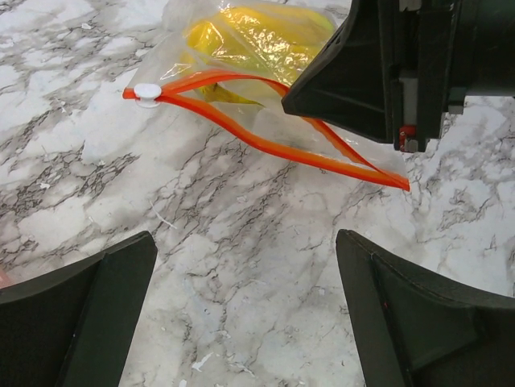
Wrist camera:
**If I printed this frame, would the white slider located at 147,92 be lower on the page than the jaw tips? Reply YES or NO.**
NO

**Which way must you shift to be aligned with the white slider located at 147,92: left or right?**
Left

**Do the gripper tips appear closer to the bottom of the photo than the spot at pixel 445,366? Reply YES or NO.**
NO

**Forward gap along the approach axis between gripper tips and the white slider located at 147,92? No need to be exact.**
9 cm

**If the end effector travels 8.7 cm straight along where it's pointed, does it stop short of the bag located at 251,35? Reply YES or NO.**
YES

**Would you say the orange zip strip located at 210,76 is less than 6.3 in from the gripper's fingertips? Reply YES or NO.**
YES

